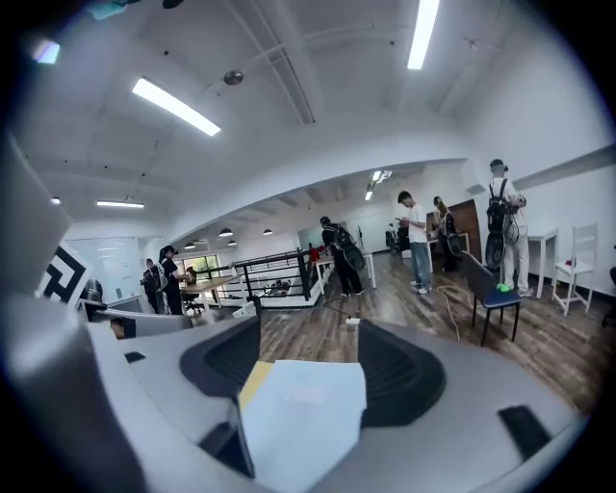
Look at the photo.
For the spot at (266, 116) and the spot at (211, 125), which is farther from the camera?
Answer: spot at (266, 116)
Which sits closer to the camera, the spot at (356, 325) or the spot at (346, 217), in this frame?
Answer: spot at (356, 325)
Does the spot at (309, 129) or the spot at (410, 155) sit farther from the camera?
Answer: spot at (309, 129)
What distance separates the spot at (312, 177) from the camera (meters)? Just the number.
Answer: 2.49
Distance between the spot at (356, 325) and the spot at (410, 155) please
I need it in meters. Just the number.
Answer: 2.92
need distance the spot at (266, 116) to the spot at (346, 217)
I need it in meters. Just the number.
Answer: 5.03
